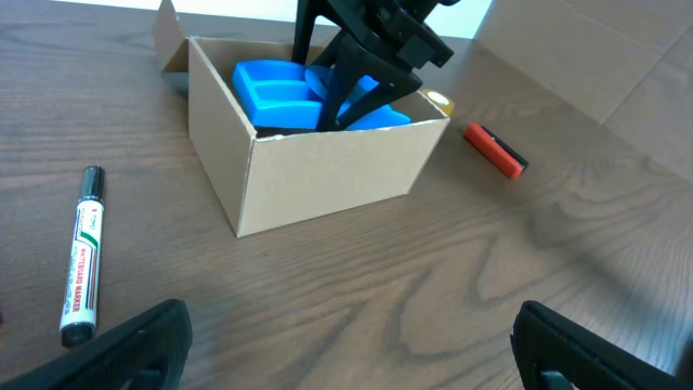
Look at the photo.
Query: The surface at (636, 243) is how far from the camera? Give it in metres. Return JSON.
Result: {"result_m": 0.468}
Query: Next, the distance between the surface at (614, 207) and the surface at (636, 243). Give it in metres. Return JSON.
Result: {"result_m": 0.073}
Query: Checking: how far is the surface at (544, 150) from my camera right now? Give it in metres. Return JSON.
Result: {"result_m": 0.594}
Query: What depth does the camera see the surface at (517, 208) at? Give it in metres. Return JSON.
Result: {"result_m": 0.437}
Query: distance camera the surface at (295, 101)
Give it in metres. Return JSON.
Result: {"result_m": 0.254}
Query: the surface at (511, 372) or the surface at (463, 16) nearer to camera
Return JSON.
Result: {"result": "surface at (511, 372)"}
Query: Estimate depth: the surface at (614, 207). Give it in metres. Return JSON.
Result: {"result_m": 0.523}
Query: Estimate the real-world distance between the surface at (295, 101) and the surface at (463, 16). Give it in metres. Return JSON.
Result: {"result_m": 0.857}
